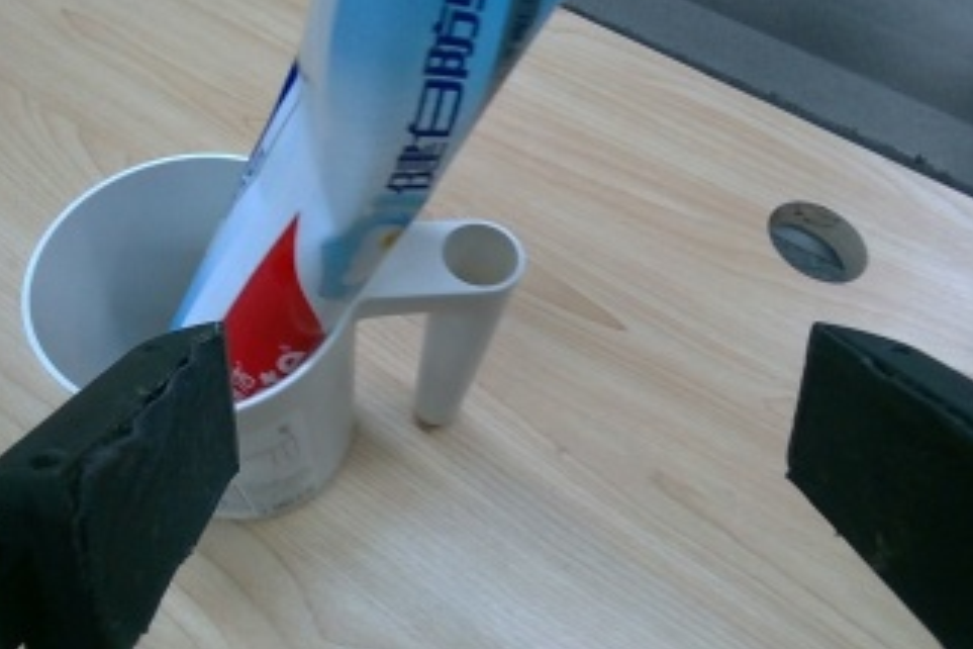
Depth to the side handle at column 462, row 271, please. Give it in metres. about 0.173 metres
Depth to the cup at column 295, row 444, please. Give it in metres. about 0.171 metres
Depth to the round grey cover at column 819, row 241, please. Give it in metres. about 0.335 metres
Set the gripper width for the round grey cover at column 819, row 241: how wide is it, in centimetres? about 4.9 centimetres
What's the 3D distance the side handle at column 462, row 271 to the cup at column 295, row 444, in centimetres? about 6.3 centimetres
